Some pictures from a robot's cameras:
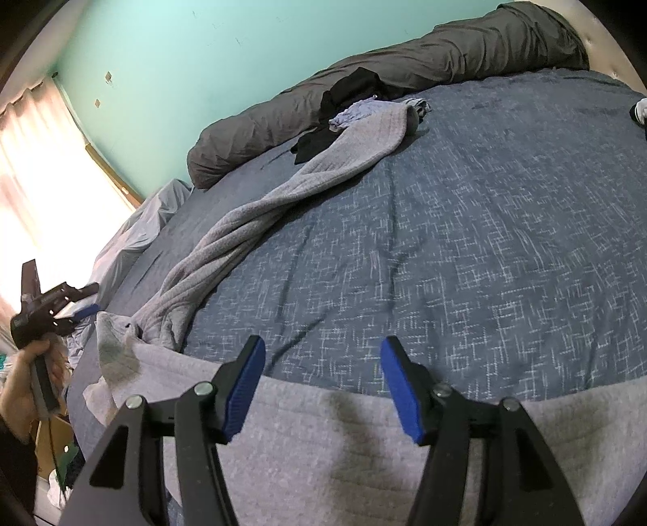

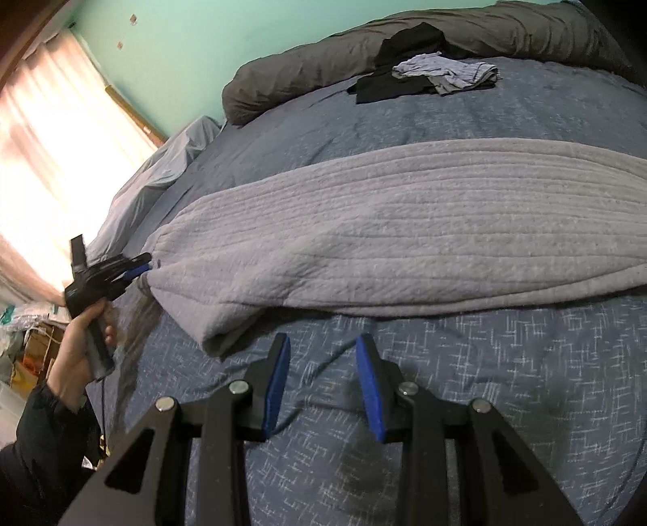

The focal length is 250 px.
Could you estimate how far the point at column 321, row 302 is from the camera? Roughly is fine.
7 inches

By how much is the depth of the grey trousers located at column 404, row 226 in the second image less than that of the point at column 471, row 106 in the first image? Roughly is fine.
7 inches

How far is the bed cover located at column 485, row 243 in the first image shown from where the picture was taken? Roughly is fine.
7 inches

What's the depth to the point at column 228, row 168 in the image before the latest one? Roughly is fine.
36 inches

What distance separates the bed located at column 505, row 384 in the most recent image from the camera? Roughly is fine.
4 inches

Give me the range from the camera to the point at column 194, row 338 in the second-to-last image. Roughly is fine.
12 inches

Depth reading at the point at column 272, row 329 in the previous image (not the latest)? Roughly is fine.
9 inches

